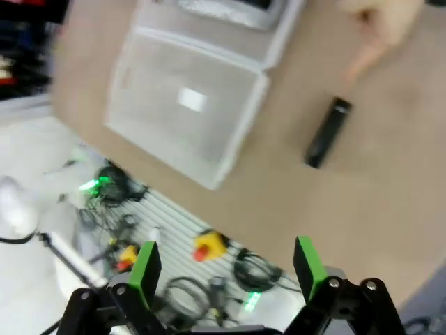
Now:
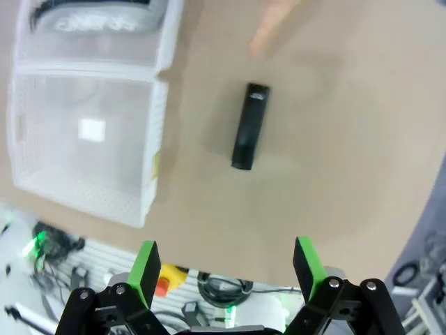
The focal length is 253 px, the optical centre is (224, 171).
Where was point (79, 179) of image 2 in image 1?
[166, 136]
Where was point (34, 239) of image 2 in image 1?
[95, 180]
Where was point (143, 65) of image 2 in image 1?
[252, 59]
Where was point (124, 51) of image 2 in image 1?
[238, 43]
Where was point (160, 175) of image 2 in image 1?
[240, 153]
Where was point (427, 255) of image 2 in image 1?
[440, 316]
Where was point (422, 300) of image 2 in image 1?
out of view
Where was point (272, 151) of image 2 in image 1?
[338, 160]
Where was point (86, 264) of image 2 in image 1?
[138, 215]
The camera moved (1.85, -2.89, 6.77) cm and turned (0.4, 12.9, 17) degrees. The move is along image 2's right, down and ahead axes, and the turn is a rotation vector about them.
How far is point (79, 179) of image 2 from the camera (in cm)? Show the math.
Same point in image 1: (166, 136)
Lens distortion: too large to triangulate
Depth ≈ 42.1 cm
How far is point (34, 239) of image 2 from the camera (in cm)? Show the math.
Same point in image 1: (95, 180)
Lens distortion: too large to triangulate
Depth ≈ 63.3 cm
